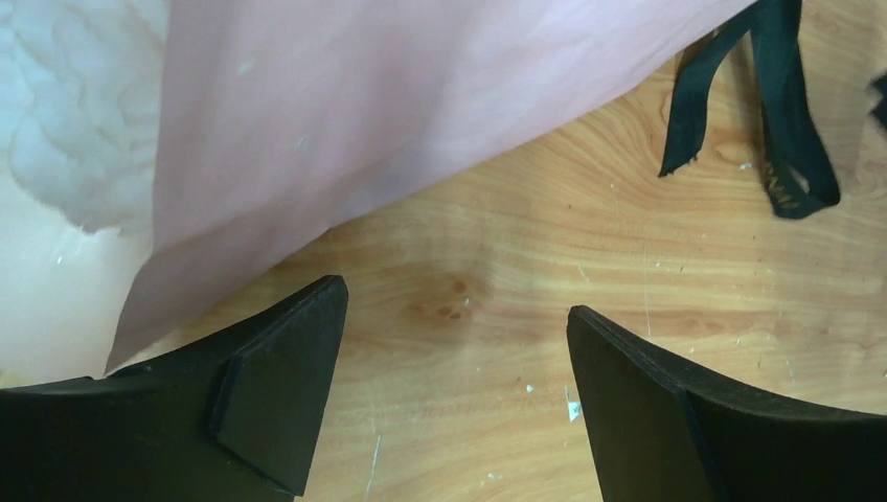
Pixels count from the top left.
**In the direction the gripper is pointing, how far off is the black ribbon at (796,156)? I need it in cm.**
12.0 cm.

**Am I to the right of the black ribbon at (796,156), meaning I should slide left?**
No.

